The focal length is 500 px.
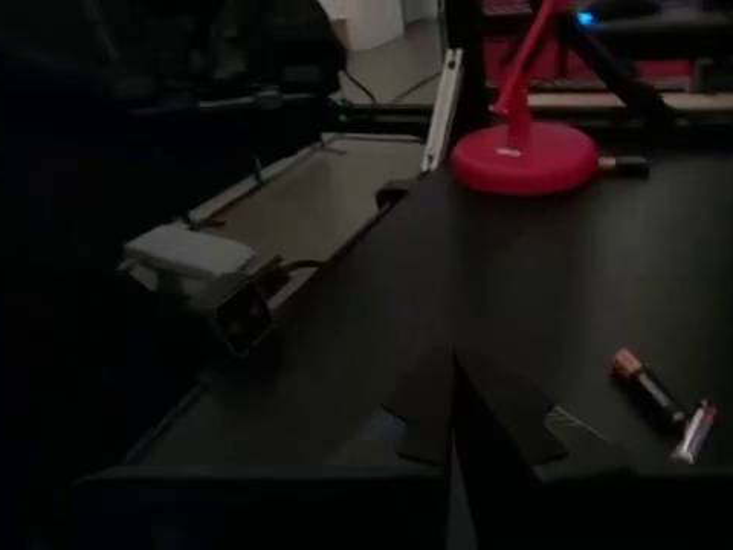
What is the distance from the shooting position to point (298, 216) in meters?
0.52

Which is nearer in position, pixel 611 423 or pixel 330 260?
pixel 611 423

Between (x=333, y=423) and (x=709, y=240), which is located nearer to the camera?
(x=333, y=423)

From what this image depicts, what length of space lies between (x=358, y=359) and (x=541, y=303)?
0.432 feet

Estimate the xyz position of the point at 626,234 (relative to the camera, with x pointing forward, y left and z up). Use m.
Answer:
(0.386, -0.210, 0.033)

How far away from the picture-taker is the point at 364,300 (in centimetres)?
37.6

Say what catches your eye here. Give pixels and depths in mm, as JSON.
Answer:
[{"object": "dark battery", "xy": [645, 387], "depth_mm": 255}]

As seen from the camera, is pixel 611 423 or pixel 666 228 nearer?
pixel 611 423

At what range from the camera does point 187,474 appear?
0.04 meters

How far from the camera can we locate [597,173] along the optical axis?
0.48m

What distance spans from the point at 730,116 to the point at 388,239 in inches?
15.66

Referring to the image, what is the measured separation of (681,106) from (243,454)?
0.60 meters

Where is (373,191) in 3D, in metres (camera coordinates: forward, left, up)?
(0.543, -0.008, 0.091)

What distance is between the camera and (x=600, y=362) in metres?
0.28

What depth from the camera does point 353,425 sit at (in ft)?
0.92

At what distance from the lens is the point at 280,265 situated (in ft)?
1.46

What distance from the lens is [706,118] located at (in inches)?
19.98

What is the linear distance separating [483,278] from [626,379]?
0.434 feet
